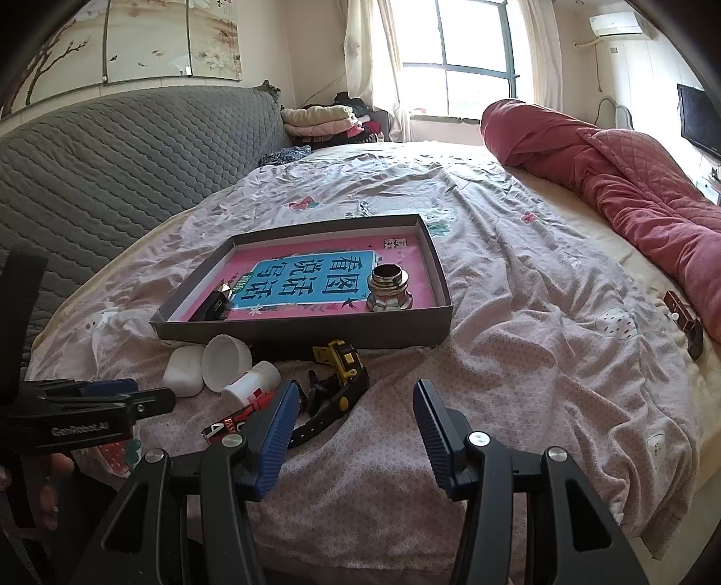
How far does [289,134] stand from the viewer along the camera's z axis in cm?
164.1

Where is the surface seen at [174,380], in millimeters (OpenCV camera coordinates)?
(-162, 58, 201)

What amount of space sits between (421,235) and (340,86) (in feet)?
9.081

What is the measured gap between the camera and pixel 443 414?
8.9 centimetres

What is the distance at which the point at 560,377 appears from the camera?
6.89 inches

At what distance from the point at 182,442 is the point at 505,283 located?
342mm

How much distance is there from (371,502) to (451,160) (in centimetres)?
106.1

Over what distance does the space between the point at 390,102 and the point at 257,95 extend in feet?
4.657

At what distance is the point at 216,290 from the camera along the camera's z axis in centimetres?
28.7

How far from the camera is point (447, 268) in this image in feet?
1.007

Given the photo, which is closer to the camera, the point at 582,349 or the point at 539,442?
the point at 539,442

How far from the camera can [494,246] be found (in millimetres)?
354

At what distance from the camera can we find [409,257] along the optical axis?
1.095ft

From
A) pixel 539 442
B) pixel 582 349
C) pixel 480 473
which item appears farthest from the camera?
pixel 582 349

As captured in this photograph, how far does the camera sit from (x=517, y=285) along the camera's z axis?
0.898ft

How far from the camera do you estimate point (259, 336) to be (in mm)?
227

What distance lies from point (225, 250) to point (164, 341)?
199 mm

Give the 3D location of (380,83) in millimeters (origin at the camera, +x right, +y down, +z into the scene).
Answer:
(218, -2218, 1952)

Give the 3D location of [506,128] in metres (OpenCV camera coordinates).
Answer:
(0.537, -0.675, 0.724)

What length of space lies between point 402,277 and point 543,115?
952 mm

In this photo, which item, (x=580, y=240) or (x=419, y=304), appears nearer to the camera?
(x=419, y=304)

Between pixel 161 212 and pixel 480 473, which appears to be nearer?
pixel 480 473

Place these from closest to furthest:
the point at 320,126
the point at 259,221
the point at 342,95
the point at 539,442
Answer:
the point at 539,442, the point at 259,221, the point at 320,126, the point at 342,95
